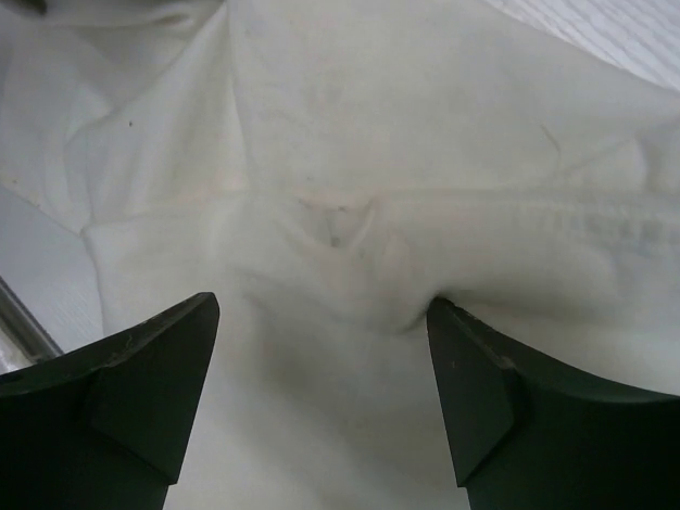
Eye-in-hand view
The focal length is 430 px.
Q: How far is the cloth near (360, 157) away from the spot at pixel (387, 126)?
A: about 1.6cm
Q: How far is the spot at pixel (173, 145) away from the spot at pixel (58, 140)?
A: about 8.8cm
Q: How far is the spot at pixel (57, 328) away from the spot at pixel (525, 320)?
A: about 28.0cm
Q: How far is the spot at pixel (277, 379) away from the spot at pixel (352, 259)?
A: about 7.5cm
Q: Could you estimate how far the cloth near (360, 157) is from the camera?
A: about 17.5cm
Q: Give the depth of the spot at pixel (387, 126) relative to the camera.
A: about 16.9cm
